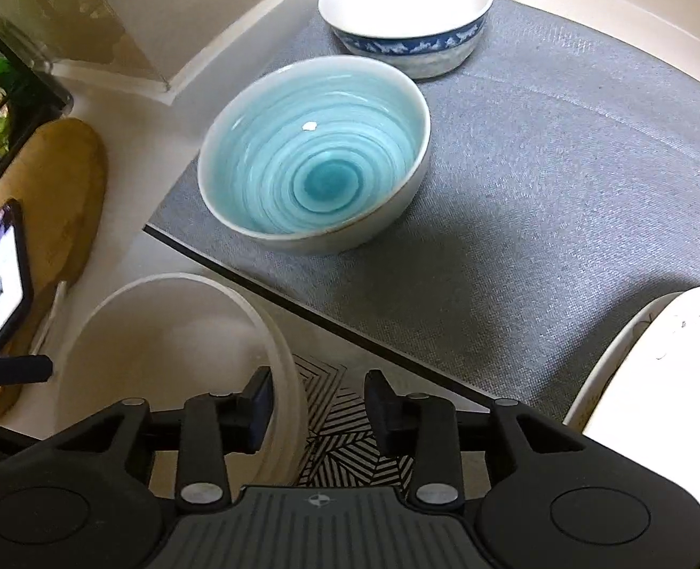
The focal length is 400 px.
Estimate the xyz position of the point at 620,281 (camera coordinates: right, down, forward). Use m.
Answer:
(0.140, -0.002, 0.173)

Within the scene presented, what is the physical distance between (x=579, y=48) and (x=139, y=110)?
1.148 ft

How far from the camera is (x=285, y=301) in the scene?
0.212 m

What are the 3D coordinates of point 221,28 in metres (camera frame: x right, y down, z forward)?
(-0.093, -0.192, 0.242)

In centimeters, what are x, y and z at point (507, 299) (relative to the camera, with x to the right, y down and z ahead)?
(7.7, 0.7, 18.5)

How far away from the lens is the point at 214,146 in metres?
0.205

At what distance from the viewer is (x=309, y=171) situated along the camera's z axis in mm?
235

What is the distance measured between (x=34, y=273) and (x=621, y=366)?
38.6 cm

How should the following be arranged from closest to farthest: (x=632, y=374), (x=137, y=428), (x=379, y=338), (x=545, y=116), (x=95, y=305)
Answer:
(x=137, y=428) → (x=632, y=374) → (x=379, y=338) → (x=545, y=116) → (x=95, y=305)

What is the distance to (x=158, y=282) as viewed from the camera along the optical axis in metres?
0.156

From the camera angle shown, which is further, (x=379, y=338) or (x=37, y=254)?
(x=37, y=254)

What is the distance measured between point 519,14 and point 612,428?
0.288 meters

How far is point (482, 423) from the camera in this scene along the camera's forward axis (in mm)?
89

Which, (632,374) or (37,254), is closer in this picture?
(632,374)

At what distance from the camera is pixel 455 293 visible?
0.193 metres

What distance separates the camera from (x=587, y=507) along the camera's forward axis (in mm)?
49

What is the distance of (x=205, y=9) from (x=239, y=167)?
134 millimetres

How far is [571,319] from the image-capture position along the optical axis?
174mm

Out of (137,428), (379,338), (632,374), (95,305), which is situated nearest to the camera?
(137,428)

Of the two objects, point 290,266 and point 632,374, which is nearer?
point 632,374

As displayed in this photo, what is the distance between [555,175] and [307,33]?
0.217 m

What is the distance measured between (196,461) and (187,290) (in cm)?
10.9

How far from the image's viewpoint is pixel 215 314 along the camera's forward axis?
0.172m
